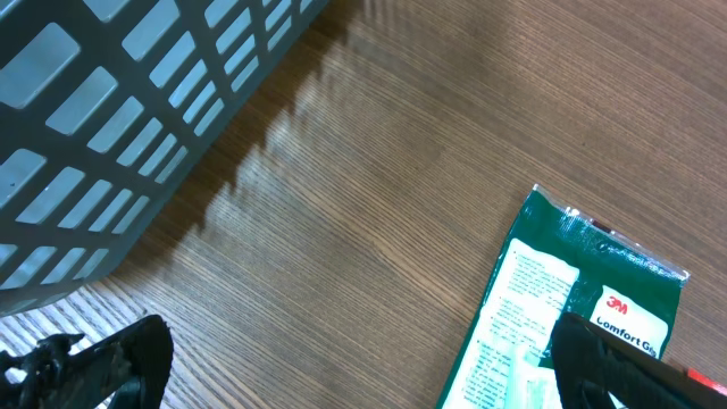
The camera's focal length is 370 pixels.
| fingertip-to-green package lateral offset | Right by 5.9 in. |
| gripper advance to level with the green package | 5.8 in. |
